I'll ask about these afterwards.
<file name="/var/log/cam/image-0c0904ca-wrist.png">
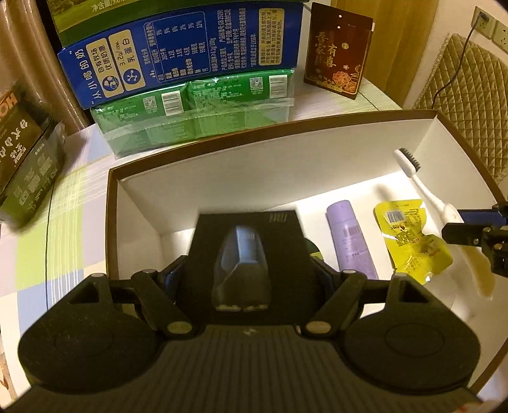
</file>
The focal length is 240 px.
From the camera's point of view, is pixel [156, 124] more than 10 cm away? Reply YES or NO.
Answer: YES
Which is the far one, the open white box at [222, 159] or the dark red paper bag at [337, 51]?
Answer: The dark red paper bag
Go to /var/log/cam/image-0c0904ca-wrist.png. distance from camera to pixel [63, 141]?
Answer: 30.5 cm
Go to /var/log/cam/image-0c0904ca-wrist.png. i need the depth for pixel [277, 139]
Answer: 17.7 cm
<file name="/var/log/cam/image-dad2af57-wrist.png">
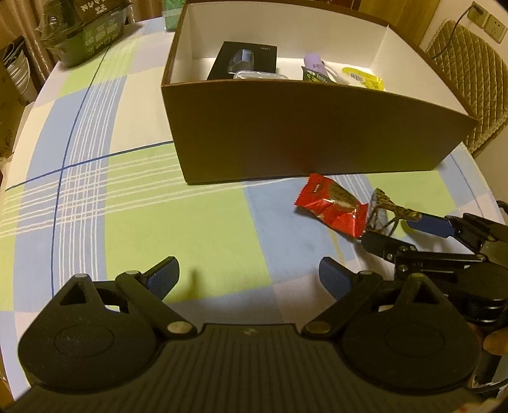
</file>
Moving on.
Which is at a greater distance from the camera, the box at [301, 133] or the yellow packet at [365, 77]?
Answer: The yellow packet
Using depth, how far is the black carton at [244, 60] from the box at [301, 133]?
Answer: 15.6 cm
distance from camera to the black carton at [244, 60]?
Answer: 26.3 cm
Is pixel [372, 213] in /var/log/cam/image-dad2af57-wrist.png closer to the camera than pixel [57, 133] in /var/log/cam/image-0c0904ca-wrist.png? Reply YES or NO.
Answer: YES
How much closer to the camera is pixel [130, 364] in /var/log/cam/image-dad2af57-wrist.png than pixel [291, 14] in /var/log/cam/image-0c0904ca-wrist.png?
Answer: 15.3 cm
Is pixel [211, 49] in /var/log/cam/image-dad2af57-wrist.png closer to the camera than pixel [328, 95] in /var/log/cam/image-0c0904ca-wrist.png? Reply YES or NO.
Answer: YES
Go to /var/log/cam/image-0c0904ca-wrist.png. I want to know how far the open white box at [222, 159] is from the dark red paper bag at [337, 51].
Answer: 30.4 cm
